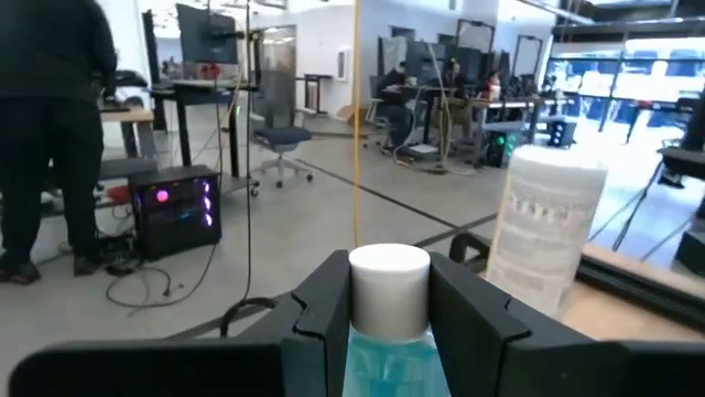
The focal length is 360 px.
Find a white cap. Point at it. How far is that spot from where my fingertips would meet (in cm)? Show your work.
Where the fingertips would meet: pixel (388, 264), depth ≈ 11.0 cm
White cap: pixel (390, 266), depth ≈ 9.1 cm
Ahead = object depth - fingertip depth = 9.1 - 11.0 = -1.9 cm
Right of the fingertips ≈ -0.1 cm
Down from the fingertips ≈ -0.3 cm
Distance = √(ahead² + right² + down²) = √((-1.9)² + (-0.1)² + (-0.3)²) = 1.9 cm
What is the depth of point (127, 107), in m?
2.177
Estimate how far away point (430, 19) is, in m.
5.482
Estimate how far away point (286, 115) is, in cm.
360.2
